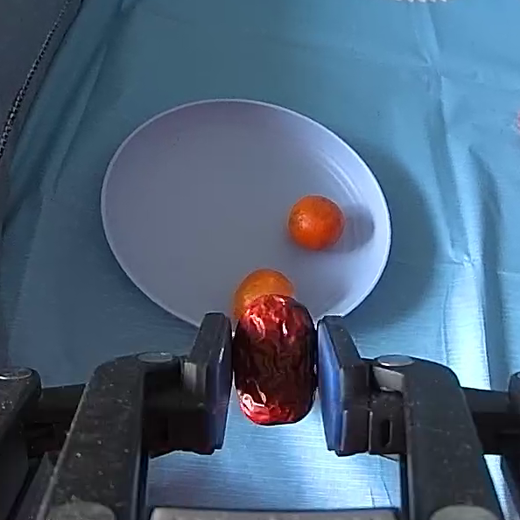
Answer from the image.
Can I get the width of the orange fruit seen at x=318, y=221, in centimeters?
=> About 3.7 centimeters, judging by the image.
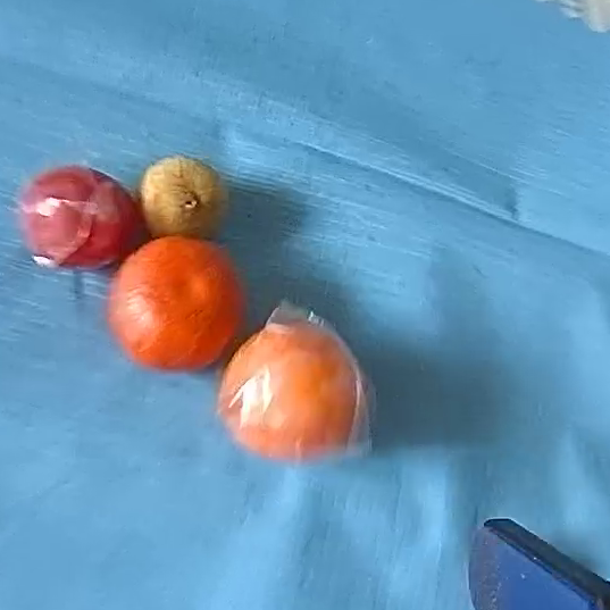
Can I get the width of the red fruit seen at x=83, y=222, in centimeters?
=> About 3.4 centimeters, judging by the image.
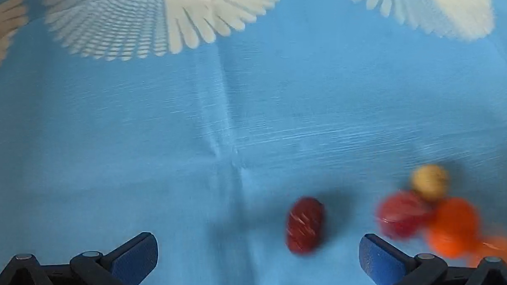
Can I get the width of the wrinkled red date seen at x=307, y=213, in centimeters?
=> About 1.9 centimeters, judging by the image.
